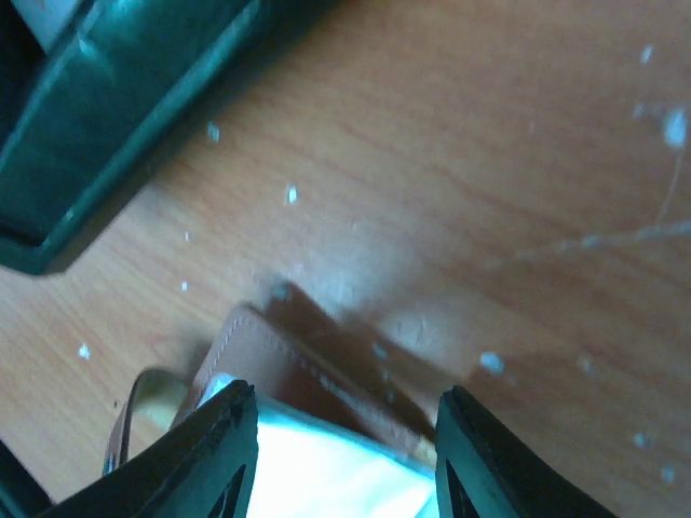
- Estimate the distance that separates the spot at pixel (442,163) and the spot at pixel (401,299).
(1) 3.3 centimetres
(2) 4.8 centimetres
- 1
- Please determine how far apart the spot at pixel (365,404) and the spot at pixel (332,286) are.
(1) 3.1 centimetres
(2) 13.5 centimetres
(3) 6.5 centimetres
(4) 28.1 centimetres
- 1
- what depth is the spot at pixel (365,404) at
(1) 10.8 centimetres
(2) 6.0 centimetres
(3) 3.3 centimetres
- 1
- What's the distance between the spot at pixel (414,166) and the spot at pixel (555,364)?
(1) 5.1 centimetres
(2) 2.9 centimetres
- 1
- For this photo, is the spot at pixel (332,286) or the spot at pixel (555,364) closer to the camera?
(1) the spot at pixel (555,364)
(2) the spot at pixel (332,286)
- 1
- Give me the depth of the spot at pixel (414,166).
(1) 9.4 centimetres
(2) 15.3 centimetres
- 1
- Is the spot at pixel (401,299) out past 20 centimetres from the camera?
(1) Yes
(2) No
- 2
